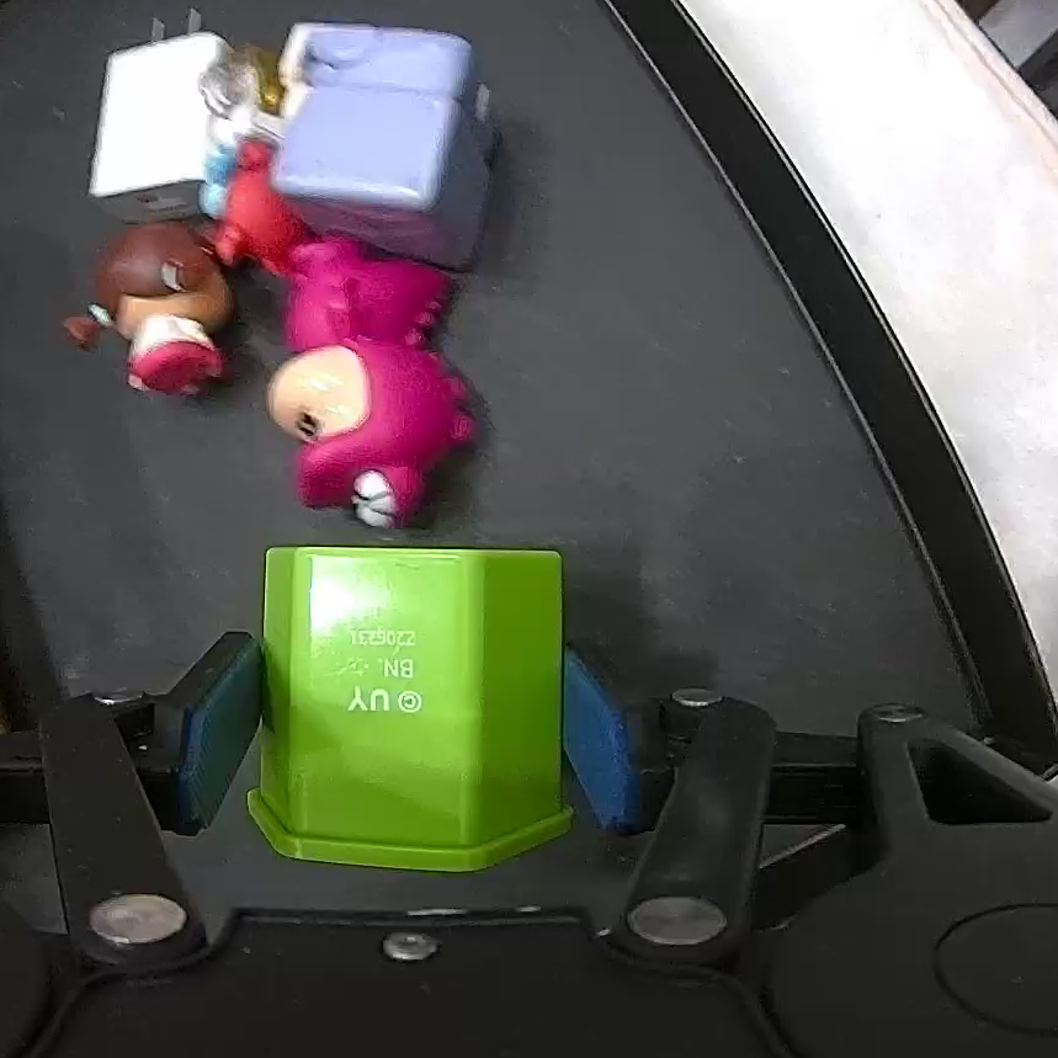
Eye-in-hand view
Q: Moving the black tray located at column 728, row 447 horizontally to reach the pink toy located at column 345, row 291: right or left?
A: Left.
Q: If you use the pink figurine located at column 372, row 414 as a reference, is the black tray located at column 728, row 447 on the left or the right in the photo?
A: Right.
Q: From what you can see, is the pink figurine too wide to fit between fingers opened to 20 mm? Answer yes or no.
A: Yes.
